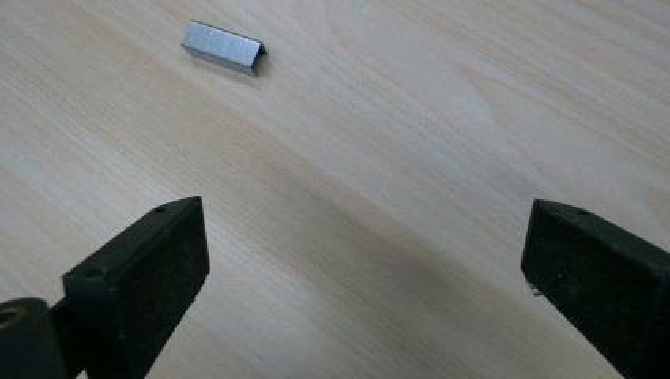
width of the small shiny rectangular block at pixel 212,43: 1.4 cm
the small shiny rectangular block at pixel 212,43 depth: 14.4 cm
